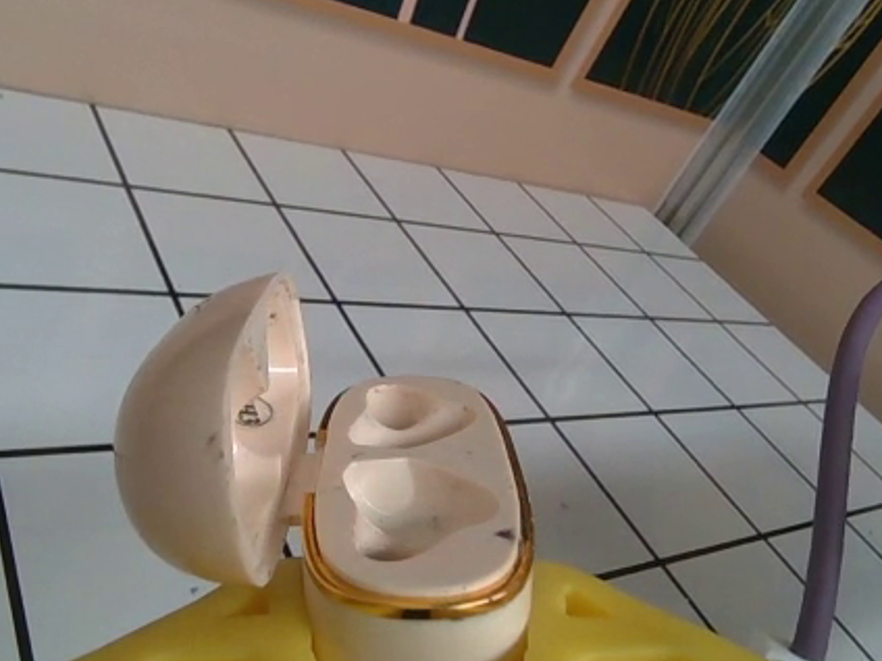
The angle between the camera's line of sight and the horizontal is 29 deg.
